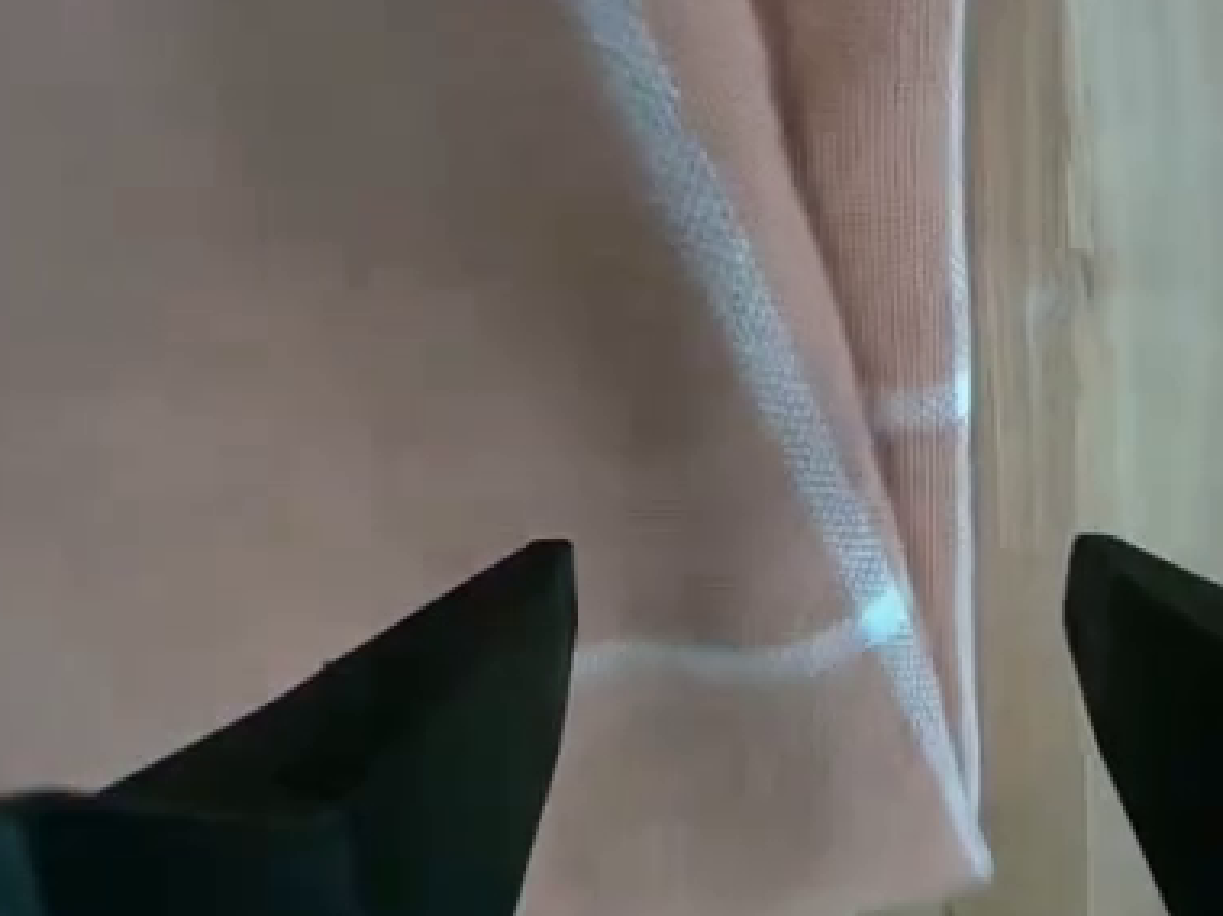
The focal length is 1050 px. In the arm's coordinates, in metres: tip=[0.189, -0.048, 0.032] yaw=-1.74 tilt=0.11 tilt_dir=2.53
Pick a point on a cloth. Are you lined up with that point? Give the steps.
Cloth: pixel (333, 179)
Where the gripper would land: (821, 405)
Offset right in the image ≈ -0.066 m
Offset up in the image ≈ 0.031 m
Image right, in the arm's axes = (cos(yaw), sin(yaw)) = (cos(-1.74), sin(-1.74)) = (-0.168, -0.986)
Image up, in the arm's axes = (-sin(yaw), cos(yaw)) = (0.986, -0.168)
Move = offset right × image right + offset up × image up = -0.066 × (-0.168, -0.986) + 0.031 × (0.986, -0.168) = (0.042, 0.060) m
Target = tip + move = (0.189, -0.048) + (0.042, 0.060) = (0.231, 0.012) m
Length of the move = √(0.042² + 0.060²) = 0.073 m
Lined up (within 0.02 m)? 0.073 ≥ 0.02, so no
